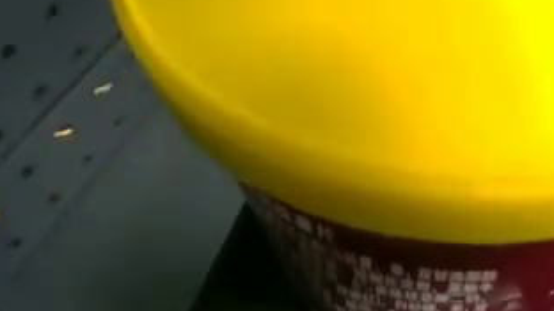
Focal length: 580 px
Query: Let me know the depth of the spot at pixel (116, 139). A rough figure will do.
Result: The z-distance from the camera to the spot at pixel (116, 139) is 0.32 m.
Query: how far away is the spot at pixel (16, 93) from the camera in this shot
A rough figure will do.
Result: The distance between the lens and the spot at pixel (16, 93) is 0.26 m.
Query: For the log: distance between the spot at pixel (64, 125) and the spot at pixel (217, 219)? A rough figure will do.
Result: Going straight from the spot at pixel (64, 125) to the spot at pixel (217, 219) covers 0.08 m.
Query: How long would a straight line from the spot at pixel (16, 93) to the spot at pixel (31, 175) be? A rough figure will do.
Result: The estimated distance from the spot at pixel (31, 175) to the spot at pixel (16, 93) is 0.04 m.
